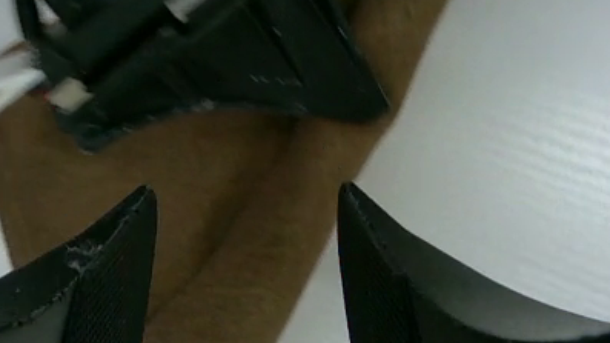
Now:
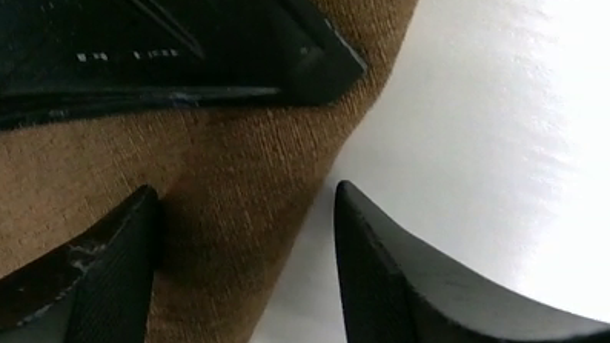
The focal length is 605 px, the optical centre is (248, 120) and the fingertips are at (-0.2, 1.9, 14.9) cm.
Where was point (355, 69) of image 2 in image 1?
[383, 105]
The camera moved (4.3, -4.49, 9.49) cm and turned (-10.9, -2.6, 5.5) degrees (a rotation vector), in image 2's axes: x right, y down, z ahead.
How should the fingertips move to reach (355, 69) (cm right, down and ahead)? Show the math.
Same point in image 1: (383, 105)
Lens distortion: small
Corrected for the turn = (383, 105) rotated by (10.9, 2.6, -5.5) degrees = (408, -28)
Parallax in y = -28 - 69 = -97 px
Pixels from centre = -28 - 120 = -148 px
Depth = (focal length · move down - pixels from centre · move ahead) / parallax = (605 · (-4.49) - (-148) · 9.49) / (-97) = (-2716.45 - (-1404.52)) / (-97) = -1311.93 / (-97) = 13.5 cm
Right of the camera = (x - centre x) · depth / focal length = (355 - 248) · 13.5 / 605 = 2.4 cm
Down from the camera = (y - centre y) · depth / focal length = (69 - 120) · 13.5 / 605 = -1.1 cm
From the fingertips = (right, down, depth) - fingertips = (2.4, -1.1, 13.5) - (-0.2, 1.9, 14.9) = (2.6, -3.0, -1.4) cm
Between the fingers? no
